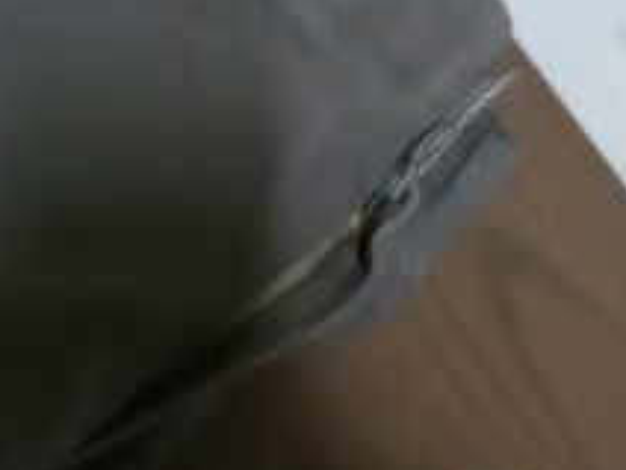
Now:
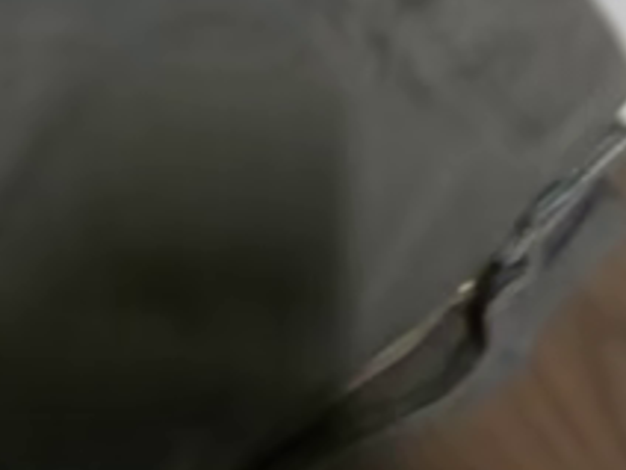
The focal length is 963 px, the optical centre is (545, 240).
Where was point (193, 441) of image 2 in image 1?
[83, 355]
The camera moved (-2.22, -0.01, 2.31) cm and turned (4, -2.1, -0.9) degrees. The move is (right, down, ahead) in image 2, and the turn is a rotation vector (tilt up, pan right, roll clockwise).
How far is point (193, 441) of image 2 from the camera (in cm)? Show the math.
In image 1: (83, 355)
Lens distortion: small
Corrected for the turn = (83, 355) rotated by (-4, 2.1, 0.9) degrees = (119, 414)
Parallax in x = 119 - 193 = -74 px
Pixels from centre = 119 - 545 = -426 px
Depth = (focal length * move right - pixels from centre * move ahead) / parallax = (963 * (-2.22) - (-426) * 2.31) / (-74) = (-2137.86 - (-984.06)) / (-74) = -1153.8 / (-74) = 15.6 cm
